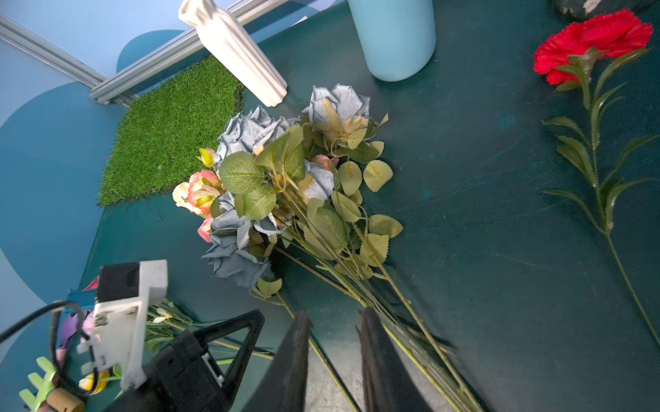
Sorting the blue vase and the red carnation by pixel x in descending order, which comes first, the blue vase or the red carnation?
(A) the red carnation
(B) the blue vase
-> A
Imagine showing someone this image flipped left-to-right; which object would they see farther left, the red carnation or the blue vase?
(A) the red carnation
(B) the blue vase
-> A
